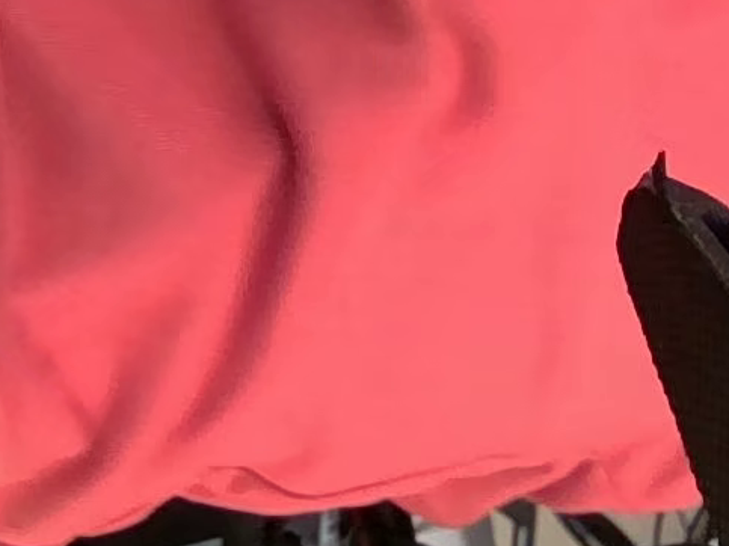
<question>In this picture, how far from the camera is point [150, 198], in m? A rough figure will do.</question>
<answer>Maybe 0.13 m.</answer>
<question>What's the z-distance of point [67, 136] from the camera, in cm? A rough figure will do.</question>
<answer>Depth: 12 cm.</answer>
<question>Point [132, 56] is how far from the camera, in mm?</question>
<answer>It's 119 mm away.</answer>
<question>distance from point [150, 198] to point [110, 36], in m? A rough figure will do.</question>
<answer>Approximately 0.02 m.</answer>
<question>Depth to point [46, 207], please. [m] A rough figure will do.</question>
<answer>Point [46, 207] sits about 0.12 m away.</answer>
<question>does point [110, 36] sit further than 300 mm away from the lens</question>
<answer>nope</answer>
